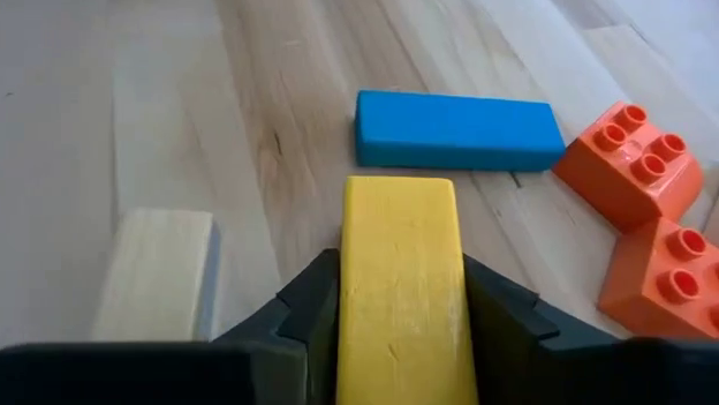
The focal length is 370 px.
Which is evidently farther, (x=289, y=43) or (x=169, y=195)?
(x=289, y=43)

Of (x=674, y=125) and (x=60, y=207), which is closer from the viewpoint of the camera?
(x=60, y=207)

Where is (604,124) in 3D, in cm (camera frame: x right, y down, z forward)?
(9.0, -2.9, 13.7)

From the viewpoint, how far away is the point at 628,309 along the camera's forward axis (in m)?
0.115

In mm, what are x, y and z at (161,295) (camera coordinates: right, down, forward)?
(-49, 23, 93)

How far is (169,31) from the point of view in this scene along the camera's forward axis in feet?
0.513

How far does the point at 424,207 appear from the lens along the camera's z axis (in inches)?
3.81

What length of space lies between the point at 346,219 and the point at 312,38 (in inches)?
4.17

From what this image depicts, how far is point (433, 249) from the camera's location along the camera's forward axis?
9.1 centimetres

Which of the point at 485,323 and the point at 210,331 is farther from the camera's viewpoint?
the point at 210,331

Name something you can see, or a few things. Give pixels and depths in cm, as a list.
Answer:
- tan block (160, 276): 9.5 cm
- long yellow block (399, 234): 9.2 cm
- long blue block (460, 129): 13.2 cm

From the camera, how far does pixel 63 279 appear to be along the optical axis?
4.14 inches

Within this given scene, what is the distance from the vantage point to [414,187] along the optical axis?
0.100 metres

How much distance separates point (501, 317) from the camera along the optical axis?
73 millimetres

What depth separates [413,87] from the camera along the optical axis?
0.160 metres

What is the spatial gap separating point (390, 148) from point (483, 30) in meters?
0.102

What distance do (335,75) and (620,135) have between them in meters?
0.110

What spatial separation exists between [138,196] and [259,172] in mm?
39
